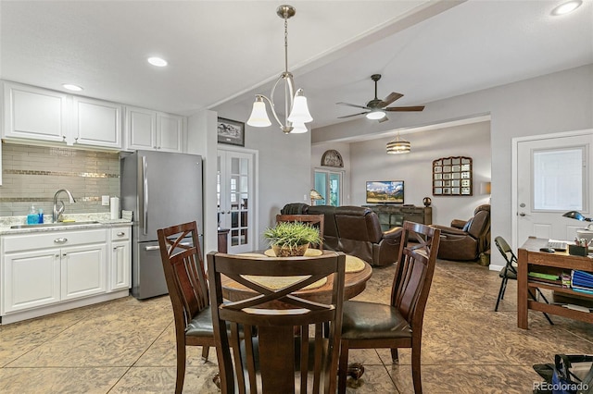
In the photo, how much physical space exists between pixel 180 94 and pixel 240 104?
5.90 ft

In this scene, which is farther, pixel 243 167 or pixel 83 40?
pixel 243 167

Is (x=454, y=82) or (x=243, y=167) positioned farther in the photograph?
(x=243, y=167)

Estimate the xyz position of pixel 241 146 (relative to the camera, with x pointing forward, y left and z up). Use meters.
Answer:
(5.05, 0.97, 0.89)

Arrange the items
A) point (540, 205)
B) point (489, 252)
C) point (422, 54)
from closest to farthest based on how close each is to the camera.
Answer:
1. point (422, 54)
2. point (540, 205)
3. point (489, 252)

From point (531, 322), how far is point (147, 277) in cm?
400

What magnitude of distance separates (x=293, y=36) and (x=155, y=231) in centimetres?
261

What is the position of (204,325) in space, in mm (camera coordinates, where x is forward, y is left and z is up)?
(1630, 523, -728)

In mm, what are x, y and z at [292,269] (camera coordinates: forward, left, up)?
(939, 14, -238)

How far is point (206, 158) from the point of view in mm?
3924

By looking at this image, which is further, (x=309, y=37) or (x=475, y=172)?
(x=475, y=172)

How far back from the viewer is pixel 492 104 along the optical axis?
176 inches

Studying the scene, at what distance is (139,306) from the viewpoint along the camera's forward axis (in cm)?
315

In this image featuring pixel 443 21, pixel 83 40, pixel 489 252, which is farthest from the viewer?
pixel 489 252

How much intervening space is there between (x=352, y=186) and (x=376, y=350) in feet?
24.4

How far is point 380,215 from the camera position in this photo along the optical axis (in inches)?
321

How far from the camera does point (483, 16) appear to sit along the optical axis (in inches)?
103

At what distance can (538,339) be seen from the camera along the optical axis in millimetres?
2363

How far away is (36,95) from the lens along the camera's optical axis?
3.02 m

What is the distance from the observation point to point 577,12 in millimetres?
2598

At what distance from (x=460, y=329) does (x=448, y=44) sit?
9.58 feet

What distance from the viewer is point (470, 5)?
2.46 metres

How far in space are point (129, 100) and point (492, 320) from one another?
15.1 ft
